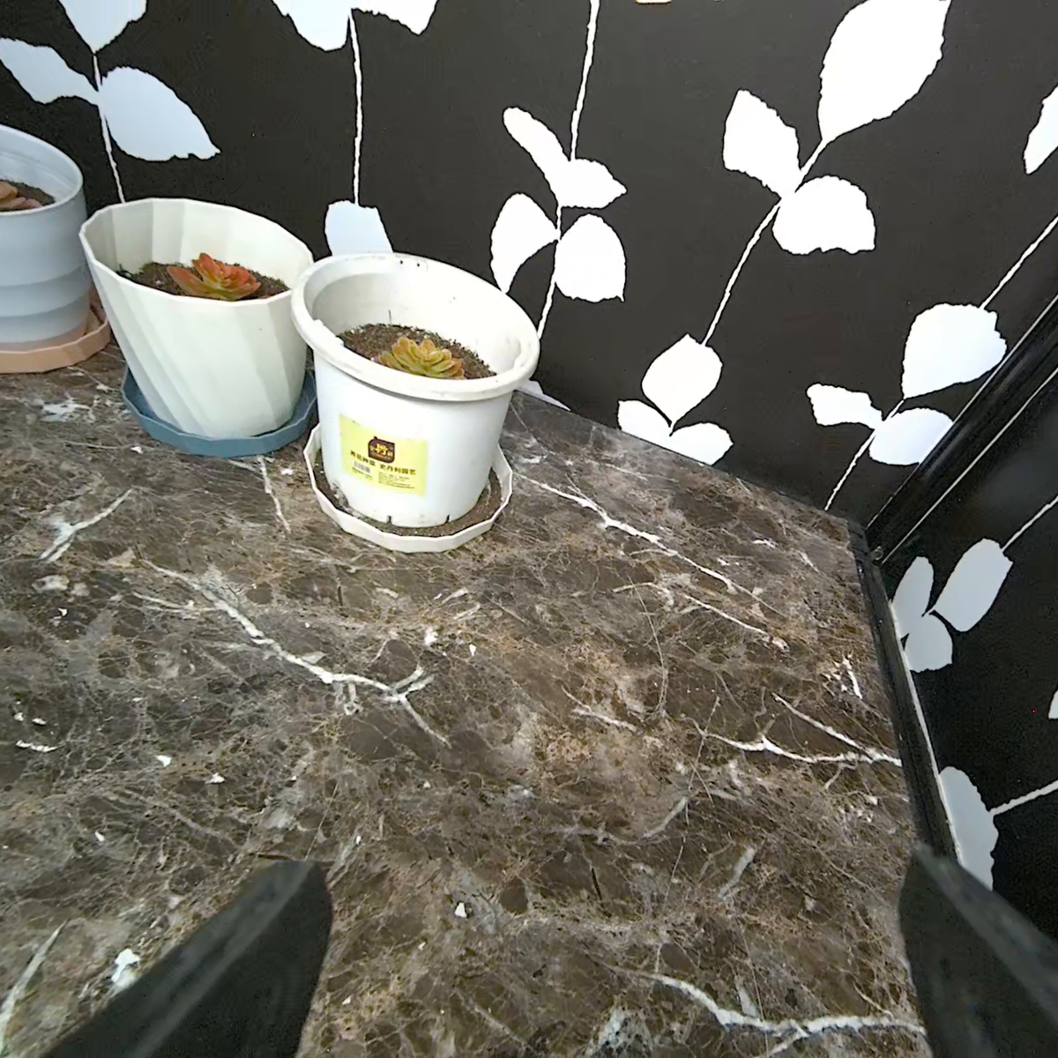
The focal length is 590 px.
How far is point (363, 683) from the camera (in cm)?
38.3
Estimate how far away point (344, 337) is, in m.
0.458
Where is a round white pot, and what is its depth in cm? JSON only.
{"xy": [412, 431], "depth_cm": 40.4}
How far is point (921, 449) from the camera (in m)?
0.680
